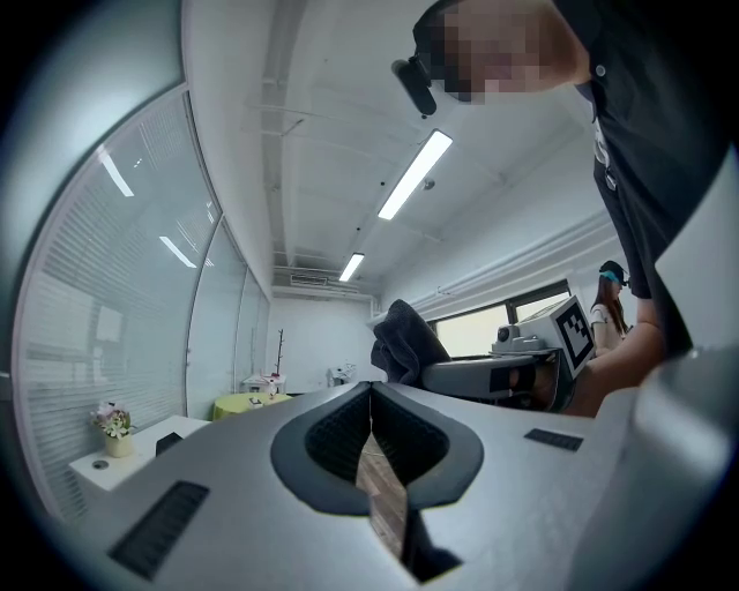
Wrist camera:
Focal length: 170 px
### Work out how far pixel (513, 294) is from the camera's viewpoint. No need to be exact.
1.9 m

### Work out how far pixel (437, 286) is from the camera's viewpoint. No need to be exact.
2.9 m

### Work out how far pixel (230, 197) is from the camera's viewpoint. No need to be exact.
1.2 m

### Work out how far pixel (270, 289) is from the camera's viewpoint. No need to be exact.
3.6 m

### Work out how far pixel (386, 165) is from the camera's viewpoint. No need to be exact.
1.9 m

